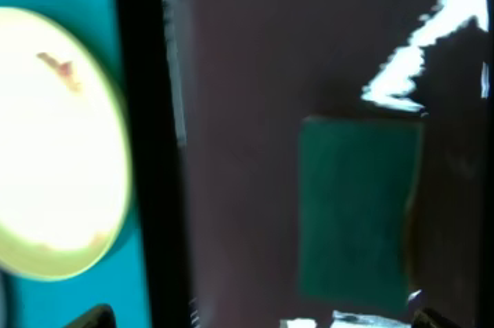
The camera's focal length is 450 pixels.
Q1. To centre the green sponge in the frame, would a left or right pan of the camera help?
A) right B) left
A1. A)

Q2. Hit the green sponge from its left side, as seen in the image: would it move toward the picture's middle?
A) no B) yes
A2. A)

